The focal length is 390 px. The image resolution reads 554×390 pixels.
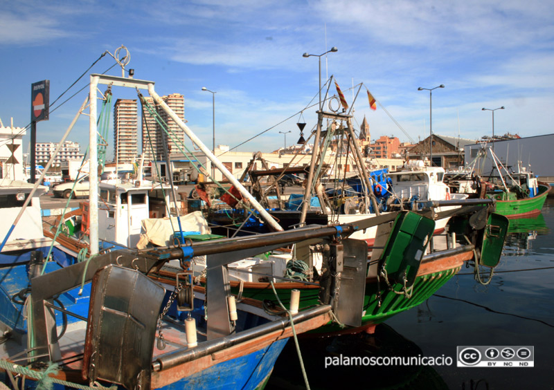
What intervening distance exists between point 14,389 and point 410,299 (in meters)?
6.42

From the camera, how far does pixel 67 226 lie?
11453 mm

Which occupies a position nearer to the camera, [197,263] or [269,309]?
[269,309]

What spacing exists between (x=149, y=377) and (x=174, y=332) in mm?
2733

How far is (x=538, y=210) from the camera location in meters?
29.4

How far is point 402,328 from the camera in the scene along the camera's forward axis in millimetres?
9008

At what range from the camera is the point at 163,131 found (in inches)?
255

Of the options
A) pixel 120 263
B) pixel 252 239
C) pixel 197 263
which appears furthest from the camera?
pixel 197 263

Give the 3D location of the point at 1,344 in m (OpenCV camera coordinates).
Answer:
(-3.56, 1.93, 5.08)

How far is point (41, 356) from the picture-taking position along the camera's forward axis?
3652 millimetres

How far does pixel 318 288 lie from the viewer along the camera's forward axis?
6969 millimetres

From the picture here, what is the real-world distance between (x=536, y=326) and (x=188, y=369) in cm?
878

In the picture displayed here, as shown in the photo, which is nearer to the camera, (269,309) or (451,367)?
(269,309)

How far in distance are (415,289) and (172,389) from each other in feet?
16.0

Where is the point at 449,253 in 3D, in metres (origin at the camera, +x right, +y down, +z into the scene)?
(3.20, 1.08, 7.29)

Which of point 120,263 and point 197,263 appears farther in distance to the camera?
point 197,263

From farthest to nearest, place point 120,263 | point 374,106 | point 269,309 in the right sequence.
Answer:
point 374,106 → point 269,309 → point 120,263

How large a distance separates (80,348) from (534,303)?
35.9 feet

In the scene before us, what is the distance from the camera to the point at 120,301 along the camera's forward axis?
124 inches

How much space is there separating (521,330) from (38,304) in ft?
31.1

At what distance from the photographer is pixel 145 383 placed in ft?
10.1

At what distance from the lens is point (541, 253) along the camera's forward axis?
17047 millimetres

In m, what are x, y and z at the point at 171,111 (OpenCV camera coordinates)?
(-1.86, -1.47, 6.93)
